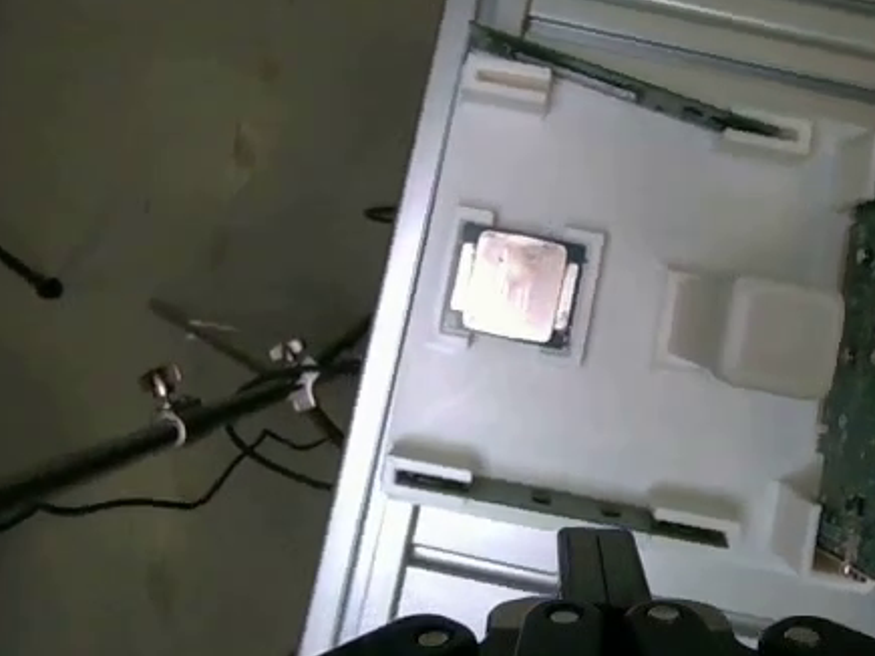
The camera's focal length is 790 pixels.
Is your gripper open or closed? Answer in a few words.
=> It looks closed.
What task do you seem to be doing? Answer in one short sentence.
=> I seem to be handling computer parts, either picking them from a holder or placing them in it.
Quick one: depth of the ram near (550, 502)? [centimeters] Digits only.
=> 32.5
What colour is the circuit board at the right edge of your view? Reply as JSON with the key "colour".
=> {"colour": "green"}
From this photo, how wide is the square processor near (515, 282)? [centimeters] Digits only.
=> 5.3
Distance of the ram near (550, 502) relative to the square processor near (515, 282)? [centimeters] Digits only.
=> 9.1
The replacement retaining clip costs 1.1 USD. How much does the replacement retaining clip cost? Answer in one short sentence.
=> The replacement retaining clip costs 1.1 USD.
